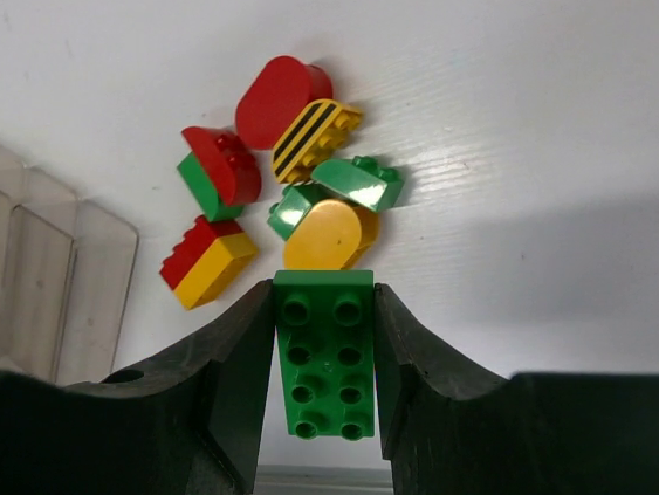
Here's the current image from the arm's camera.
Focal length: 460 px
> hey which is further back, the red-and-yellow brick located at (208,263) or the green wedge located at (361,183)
red-and-yellow brick
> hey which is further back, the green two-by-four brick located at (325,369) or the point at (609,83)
point at (609,83)
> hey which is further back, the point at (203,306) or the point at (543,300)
point at (203,306)
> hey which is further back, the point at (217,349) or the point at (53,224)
point at (53,224)
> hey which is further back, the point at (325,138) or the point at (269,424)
point at (269,424)
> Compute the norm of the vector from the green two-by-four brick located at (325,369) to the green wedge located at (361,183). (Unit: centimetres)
13.9
